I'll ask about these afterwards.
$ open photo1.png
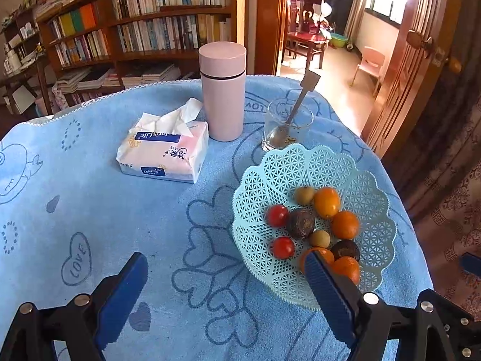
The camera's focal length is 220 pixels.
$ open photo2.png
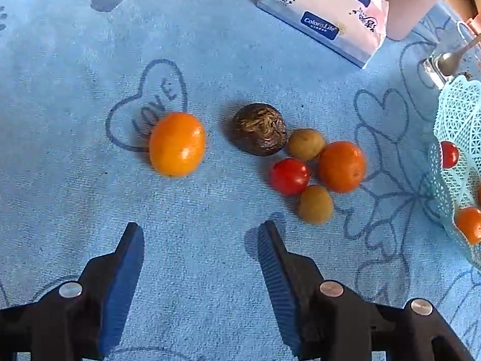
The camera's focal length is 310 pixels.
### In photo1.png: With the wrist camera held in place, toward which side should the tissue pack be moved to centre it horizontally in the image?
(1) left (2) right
(2) right

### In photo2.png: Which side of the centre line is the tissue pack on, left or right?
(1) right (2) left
(1) right

